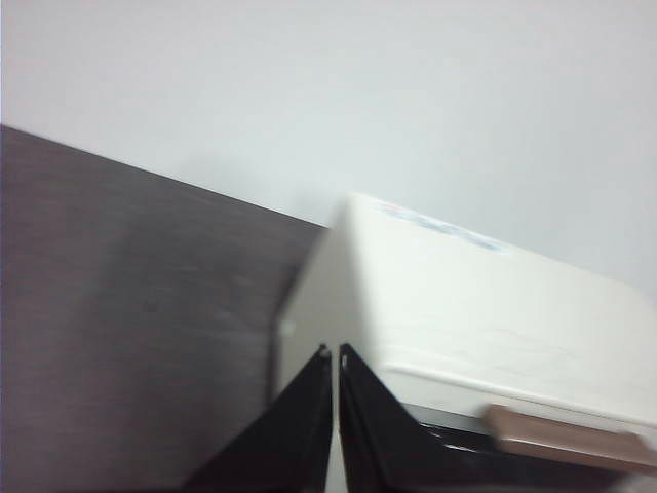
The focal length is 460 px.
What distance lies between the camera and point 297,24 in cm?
59.1

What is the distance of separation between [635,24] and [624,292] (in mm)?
382

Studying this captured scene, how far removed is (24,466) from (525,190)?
0.73m

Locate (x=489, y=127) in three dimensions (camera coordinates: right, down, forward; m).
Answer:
(0.228, -0.178, 0.697)

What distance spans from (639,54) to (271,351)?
643mm

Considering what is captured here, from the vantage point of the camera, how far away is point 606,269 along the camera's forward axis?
87.8 centimetres

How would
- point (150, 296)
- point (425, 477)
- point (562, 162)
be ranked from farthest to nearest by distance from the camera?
1. point (562, 162)
2. point (150, 296)
3. point (425, 477)

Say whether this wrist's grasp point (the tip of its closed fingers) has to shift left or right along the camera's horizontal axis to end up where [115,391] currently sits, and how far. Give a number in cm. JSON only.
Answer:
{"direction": "left", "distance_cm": 18.7}

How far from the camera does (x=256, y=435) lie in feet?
0.26

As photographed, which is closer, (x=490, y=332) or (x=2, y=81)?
(x=490, y=332)

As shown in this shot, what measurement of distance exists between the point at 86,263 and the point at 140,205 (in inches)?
5.43

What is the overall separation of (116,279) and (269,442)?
473 millimetres

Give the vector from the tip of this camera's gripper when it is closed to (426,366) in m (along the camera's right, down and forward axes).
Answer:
(0.051, 0.039, 0.145)

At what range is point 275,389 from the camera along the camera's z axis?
444mm

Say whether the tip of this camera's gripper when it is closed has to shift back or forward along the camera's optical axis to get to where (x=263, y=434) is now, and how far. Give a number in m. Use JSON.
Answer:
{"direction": "back", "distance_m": 0.044}

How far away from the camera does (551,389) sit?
300 millimetres

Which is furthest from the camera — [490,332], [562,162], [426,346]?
[562,162]

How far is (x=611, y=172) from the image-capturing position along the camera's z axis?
0.76m

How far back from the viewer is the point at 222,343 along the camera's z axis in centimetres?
48.7

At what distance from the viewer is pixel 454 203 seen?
0.77 m

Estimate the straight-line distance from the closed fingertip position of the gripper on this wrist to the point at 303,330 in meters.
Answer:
0.29

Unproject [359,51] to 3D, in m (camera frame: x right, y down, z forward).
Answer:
(0.031, -0.257, 0.617)

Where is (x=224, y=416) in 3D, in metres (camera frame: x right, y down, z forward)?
(-0.100, 0.152, 0.420)

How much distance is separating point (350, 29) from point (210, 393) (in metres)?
0.47

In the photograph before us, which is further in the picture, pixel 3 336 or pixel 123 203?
pixel 123 203

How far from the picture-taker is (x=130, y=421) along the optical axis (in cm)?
38.1

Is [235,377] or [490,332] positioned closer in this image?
[490,332]
